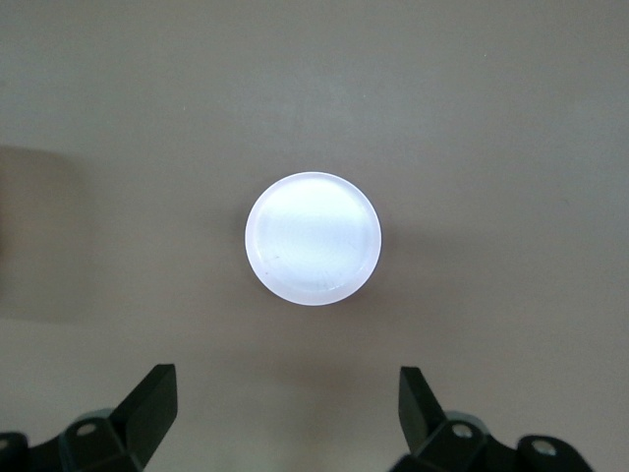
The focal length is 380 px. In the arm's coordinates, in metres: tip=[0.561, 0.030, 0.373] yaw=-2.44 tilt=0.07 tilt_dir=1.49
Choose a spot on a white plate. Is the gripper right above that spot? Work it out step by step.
White plate: pixel (313, 240)
Going straight down, the gripper lands at: (319, 236)
Offset right in the image ≈ -0.009 m
Offset up in the image ≈ -0.006 m
Image right, in the arm's axes = (cos(yaw), sin(yaw)) = (cos(-2.44), sin(-2.44)) = (-0.764, -0.645)
Image up, in the arm's axes = (-sin(yaw), cos(yaw)) = (0.645, -0.764)
Move = offset right × image right + offset up × image up = -0.009 × (-0.764, -0.645) + (-0.006) × (0.645, -0.764) = (0.003, 0.010) m
New position = tip + move = (0.561, 0.030) + (0.003, 0.010) = (0.564, 0.040) m
Length of the move = √(0.003² + 0.010²) = 0.010 m
Lined up (within 0.02 m)? 0.010 < 0.02, so yes
